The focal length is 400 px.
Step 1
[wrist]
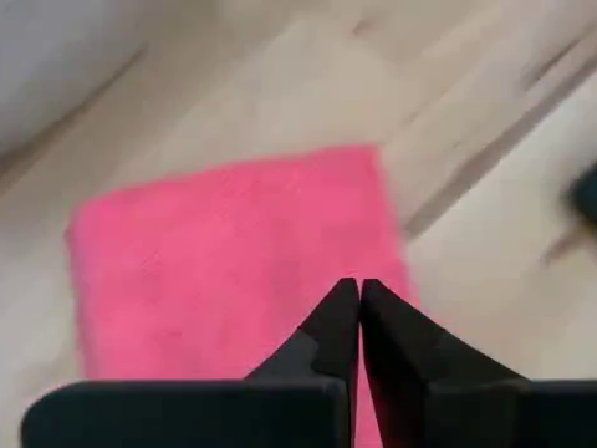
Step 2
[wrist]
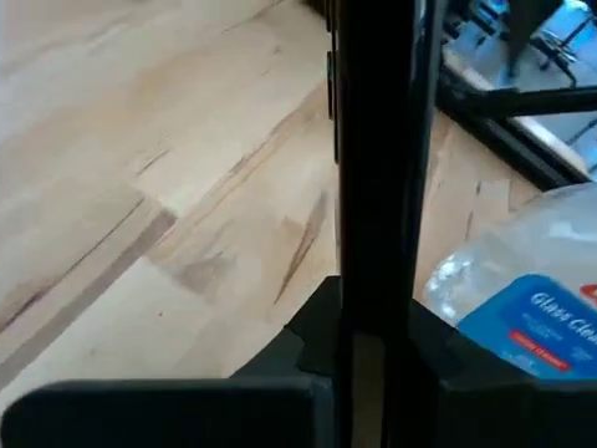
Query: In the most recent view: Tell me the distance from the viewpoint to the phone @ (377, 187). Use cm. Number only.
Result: 5.8
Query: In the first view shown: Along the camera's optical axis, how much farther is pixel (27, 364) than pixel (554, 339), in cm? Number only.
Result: 3.2
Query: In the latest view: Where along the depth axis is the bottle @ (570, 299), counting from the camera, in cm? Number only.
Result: 19.5
